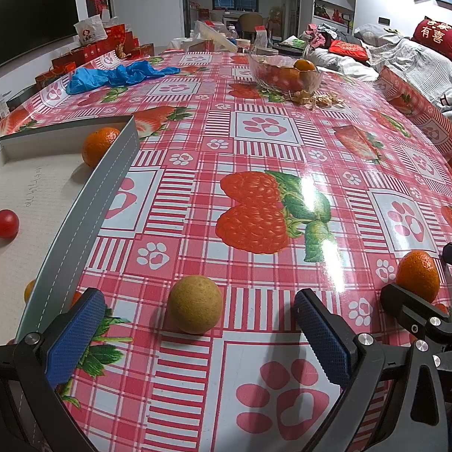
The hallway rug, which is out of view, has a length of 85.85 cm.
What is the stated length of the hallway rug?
85.85 cm
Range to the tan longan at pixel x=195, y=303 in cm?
9
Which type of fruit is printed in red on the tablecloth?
Strawberry
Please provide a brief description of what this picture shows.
A gripper is positioned with its two jaws on either side of a small round tan object on a table with a red and white patterned cloth, with a tray, oranges and other household items nearby.
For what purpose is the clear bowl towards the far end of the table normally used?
Holding or serving food
